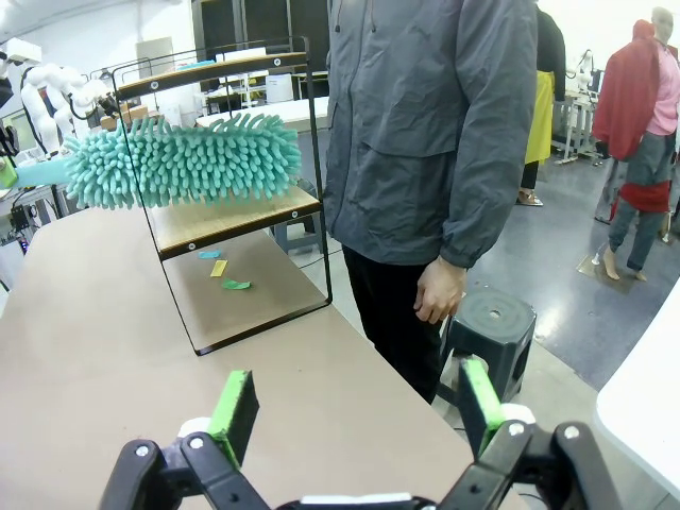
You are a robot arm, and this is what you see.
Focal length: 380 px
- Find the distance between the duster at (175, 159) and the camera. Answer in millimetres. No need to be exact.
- Around 393 mm.
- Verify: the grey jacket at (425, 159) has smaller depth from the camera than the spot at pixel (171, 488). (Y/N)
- N.
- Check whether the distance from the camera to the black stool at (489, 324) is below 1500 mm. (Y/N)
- Y.
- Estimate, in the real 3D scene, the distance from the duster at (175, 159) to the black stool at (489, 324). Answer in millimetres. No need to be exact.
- approx 1003 mm
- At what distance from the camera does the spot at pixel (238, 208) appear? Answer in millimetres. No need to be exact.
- About 470 mm from the camera.
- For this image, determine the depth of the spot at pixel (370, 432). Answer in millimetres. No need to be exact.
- 373 mm from the camera.
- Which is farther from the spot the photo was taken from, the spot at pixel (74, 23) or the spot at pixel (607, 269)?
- The spot at pixel (74, 23) lies farther out.
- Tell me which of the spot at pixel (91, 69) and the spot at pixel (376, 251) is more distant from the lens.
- That would be the spot at pixel (91, 69).
